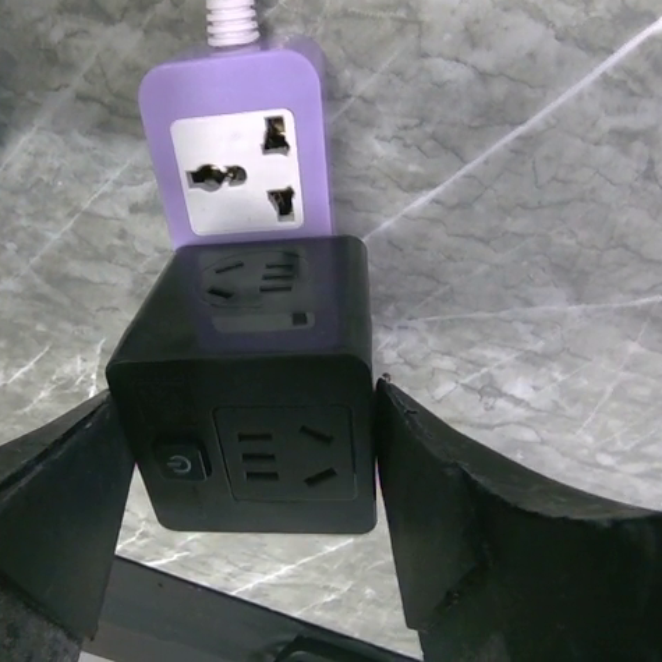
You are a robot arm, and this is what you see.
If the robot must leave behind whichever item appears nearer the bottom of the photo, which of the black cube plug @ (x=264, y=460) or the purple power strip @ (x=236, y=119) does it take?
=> The purple power strip
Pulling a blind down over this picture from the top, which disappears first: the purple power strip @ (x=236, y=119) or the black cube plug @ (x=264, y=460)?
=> The purple power strip
